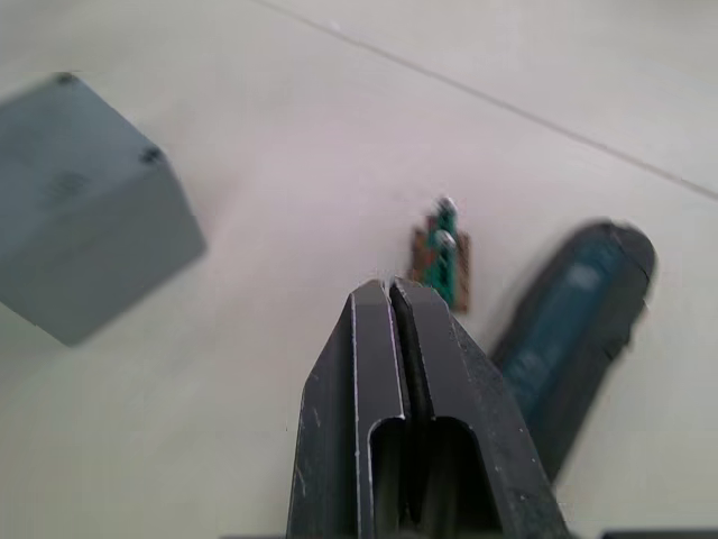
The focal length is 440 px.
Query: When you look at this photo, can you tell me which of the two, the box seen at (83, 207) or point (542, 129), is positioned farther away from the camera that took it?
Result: Point (542, 129).
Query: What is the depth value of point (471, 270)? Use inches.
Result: Approx. 7.8 in.
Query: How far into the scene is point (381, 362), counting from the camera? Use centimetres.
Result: Approx. 6.6 cm.
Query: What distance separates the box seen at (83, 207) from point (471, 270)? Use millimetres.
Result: Approx. 154 mm.
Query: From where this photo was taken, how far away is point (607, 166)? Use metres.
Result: Approx. 0.240 m.
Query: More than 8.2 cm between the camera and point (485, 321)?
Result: Yes.
